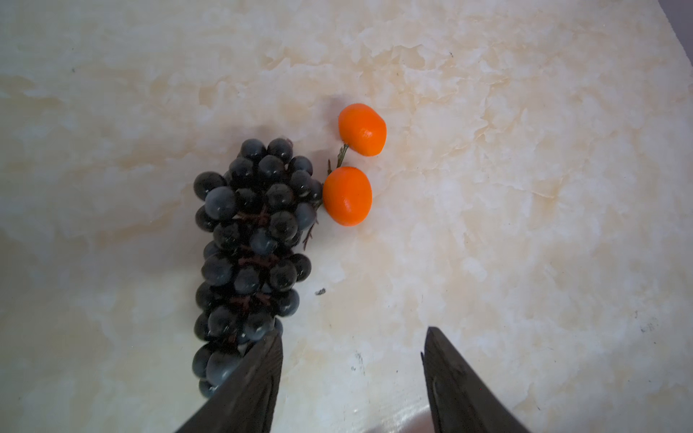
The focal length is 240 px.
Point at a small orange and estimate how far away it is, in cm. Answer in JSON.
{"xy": [362, 125], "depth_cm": 18.4}
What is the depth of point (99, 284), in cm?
16.6
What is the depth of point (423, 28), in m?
0.261
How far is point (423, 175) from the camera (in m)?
0.228
